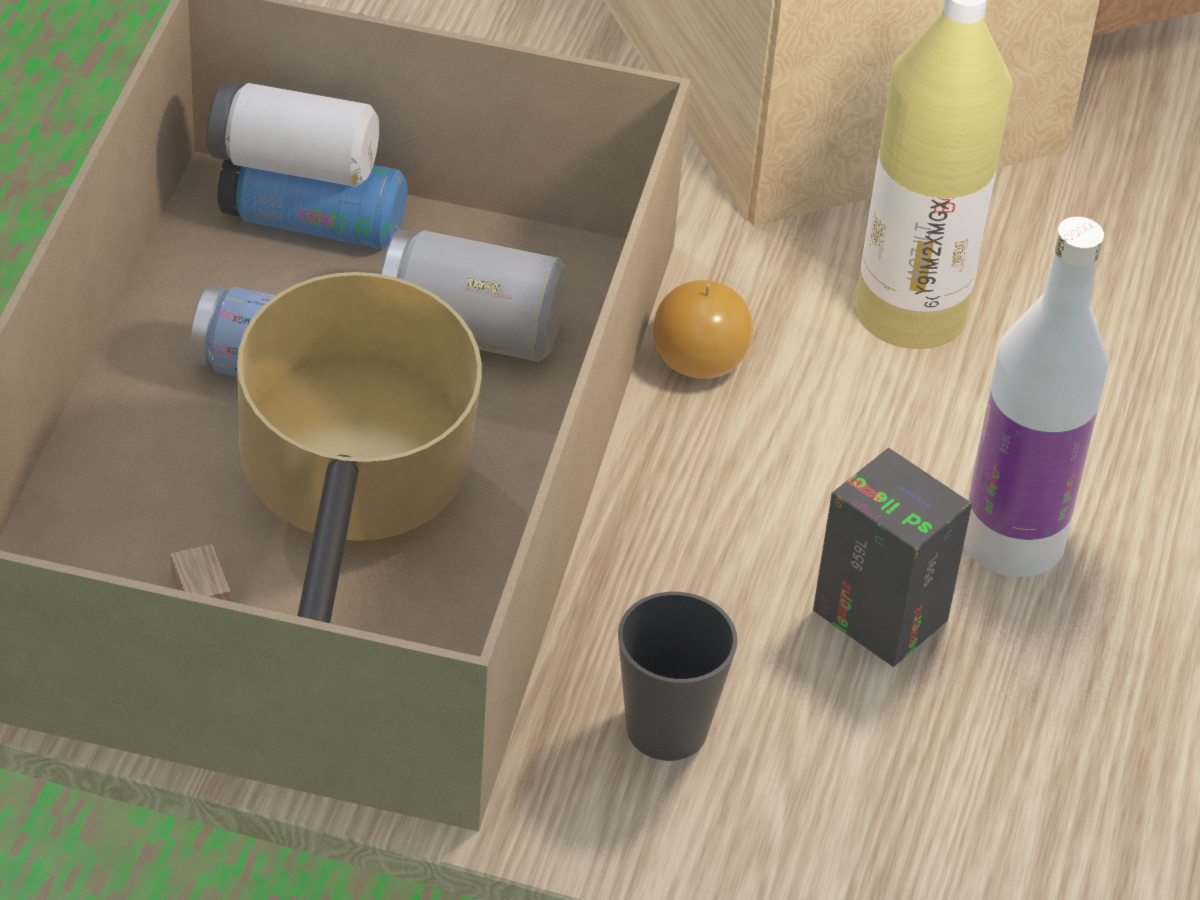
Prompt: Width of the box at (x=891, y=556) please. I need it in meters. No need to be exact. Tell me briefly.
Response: Close to 0.1m.

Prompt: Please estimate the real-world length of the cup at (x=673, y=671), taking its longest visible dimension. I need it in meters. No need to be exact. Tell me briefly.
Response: Around 0.1m, longest side.

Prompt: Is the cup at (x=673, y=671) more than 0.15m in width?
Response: Nope

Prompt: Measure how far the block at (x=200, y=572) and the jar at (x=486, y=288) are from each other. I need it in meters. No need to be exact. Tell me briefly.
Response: Just about 0.3m.

